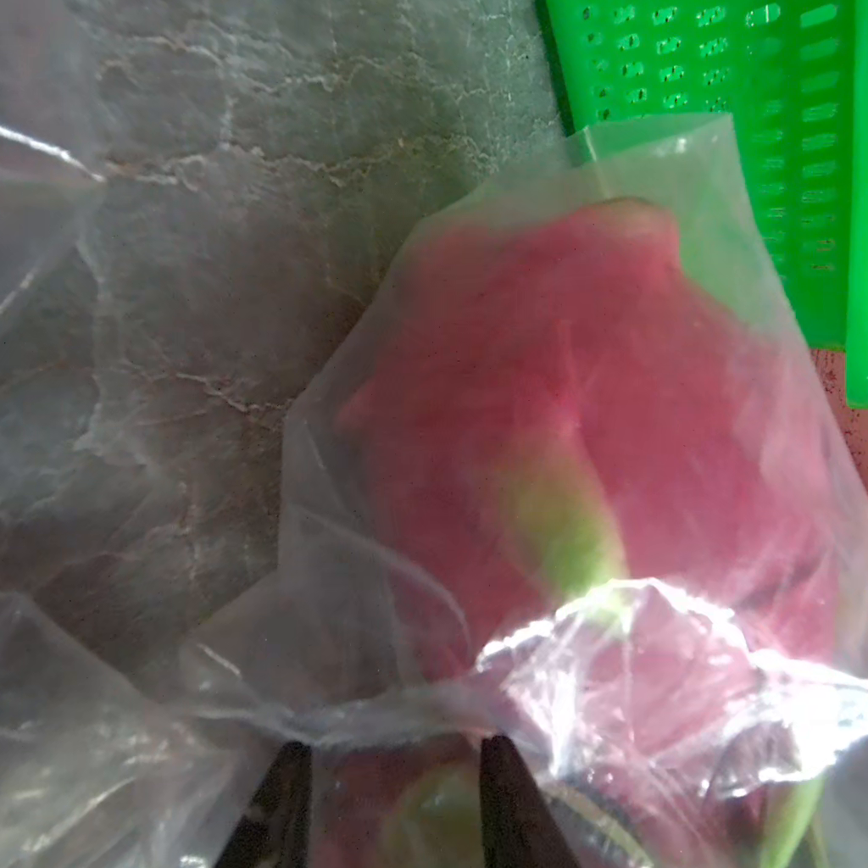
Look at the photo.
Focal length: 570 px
1. lateral delta fingertips to the green basket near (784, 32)
[A] left 3.9 in [B] right 3.9 in
[B] right 3.9 in
2. Looking at this photo, what's the depth of the green basket?
[A] 3.7 in [B] 13.1 in [C] 5.7 in [D] 8.6 in
[C] 5.7 in
